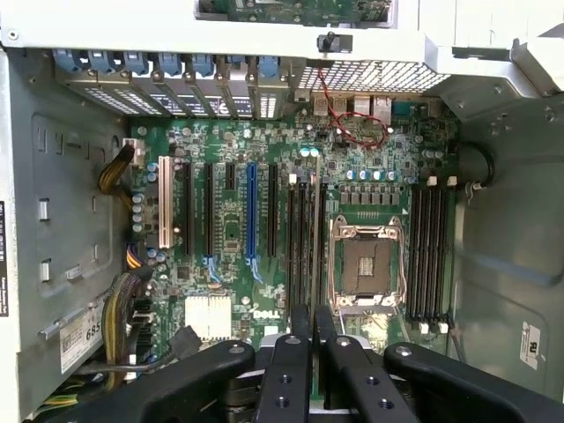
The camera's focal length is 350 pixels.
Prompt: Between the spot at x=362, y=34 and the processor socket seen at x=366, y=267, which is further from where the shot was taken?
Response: the processor socket seen at x=366, y=267

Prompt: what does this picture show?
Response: A view into an open computer case with a green motherboard inside and a black gripper reaching in from the bottom edge.

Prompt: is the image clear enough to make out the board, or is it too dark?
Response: It's bright enough to make out the board, though fine details look a bit soft.

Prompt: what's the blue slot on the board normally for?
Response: It's an expansion slot, used for plugging an add-in card into the board.

